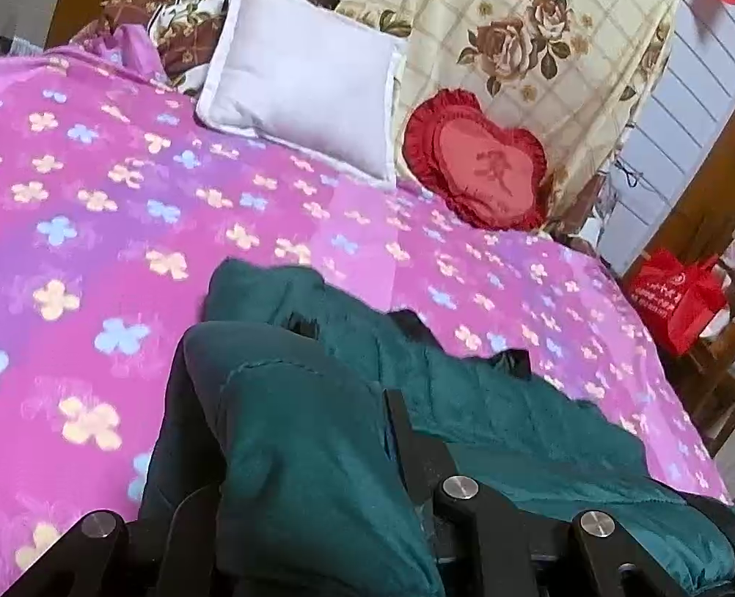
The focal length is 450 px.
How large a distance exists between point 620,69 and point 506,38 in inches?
13.44

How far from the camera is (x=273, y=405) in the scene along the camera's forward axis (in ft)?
0.29

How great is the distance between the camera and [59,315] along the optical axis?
270 millimetres

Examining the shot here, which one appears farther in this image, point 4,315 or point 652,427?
point 652,427

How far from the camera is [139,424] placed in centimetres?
24.7

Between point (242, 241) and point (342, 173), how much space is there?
39.0 cm

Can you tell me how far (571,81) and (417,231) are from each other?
0.73 m

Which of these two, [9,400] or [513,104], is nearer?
[9,400]

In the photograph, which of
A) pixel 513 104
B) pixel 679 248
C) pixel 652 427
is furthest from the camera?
pixel 679 248

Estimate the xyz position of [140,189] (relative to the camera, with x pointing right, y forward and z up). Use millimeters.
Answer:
(-248, 442, 120)

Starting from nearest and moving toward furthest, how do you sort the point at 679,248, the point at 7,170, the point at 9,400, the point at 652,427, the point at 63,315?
the point at 9,400 < the point at 63,315 < the point at 7,170 < the point at 652,427 < the point at 679,248

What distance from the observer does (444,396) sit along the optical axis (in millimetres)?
304

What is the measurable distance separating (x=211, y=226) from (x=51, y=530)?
0.35 meters

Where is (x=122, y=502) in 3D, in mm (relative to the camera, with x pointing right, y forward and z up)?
(-133, 203, -112)

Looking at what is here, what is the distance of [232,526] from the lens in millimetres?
67

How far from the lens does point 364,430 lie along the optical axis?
0.09 m

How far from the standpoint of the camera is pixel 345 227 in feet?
2.02

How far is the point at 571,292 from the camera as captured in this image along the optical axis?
3.196 feet

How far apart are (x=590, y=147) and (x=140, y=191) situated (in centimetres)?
111.5

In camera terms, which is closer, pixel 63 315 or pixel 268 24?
pixel 63 315

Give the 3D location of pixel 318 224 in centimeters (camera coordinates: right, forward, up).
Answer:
(-6.4, 58.7, 9.7)

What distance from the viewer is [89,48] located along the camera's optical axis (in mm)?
654

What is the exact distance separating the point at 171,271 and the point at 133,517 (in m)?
0.23
